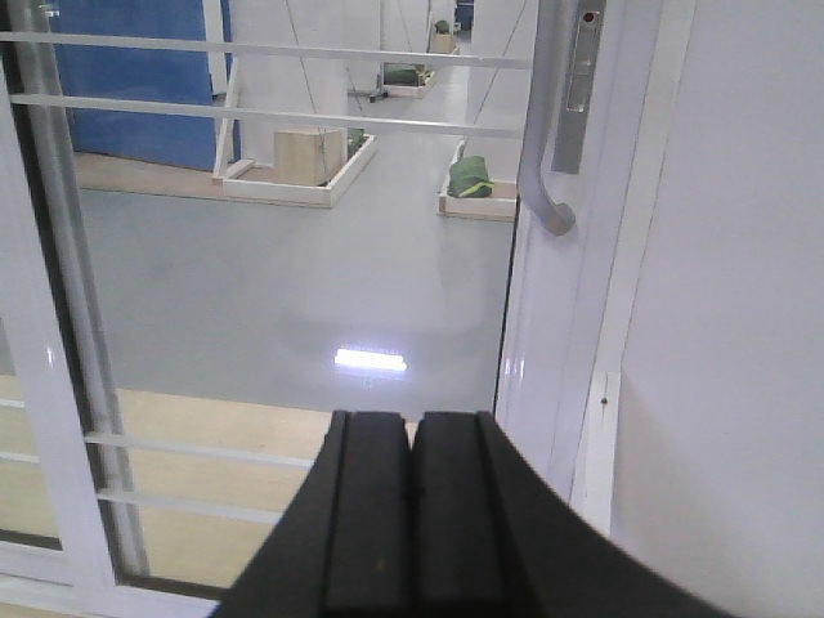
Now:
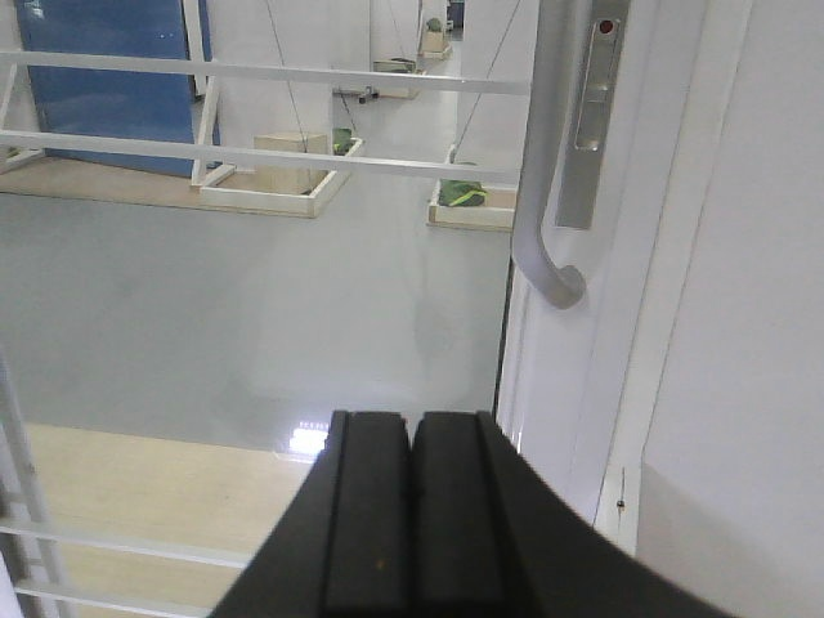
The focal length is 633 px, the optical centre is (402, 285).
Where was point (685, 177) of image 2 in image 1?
[650, 132]
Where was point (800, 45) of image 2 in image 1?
[733, 32]
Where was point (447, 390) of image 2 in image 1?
[465, 311]
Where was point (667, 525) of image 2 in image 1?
[642, 423]
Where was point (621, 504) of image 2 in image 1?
[604, 400]
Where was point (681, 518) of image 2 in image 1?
[653, 416]
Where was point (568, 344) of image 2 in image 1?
[562, 268]
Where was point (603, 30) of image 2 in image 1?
[586, 20]
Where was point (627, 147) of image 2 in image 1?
[606, 109]
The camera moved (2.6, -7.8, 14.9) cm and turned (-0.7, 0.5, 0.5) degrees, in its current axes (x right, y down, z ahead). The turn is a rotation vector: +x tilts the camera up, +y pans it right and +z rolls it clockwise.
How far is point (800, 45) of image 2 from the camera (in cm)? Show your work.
Match in image 1: (733, 32)
Lens distortion: small
Without the rotation = (733, 32) rotated by (0.7, -0.5, -0.5) degrees = (725, 21)
Disparity in x = 725 - 800 = -75 px
Pixels from centre = 725 - 402 = 323 px
Depth = (focal length × move right - pixels from centre × move ahead) / disparity = (633 × 2.6 - 323 × 14.9) / (-75) = (1645.8 - 4812.7) / (-75) = -3166.9 / (-75) = 42.2 cm
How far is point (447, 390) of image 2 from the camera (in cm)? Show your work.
Match in image 1: (465, 311)
Lens distortion: small
Without the rotation = (465, 311) rotated by (0.7, -0.5, -0.5) degrees = (460, 303)
Disparity in y = 303 - 390 = -87 px
Pixels from centre = 303 - 285 = 18 px
Depth = (focal length × move down - pixels from centre × move ahead) / disparity = (633 × (-7.8) - 18 × 14.9) / (-87) = (-4937.4 - 268.2) / (-87) = -5205.6 / (-87) = 59.8 cm
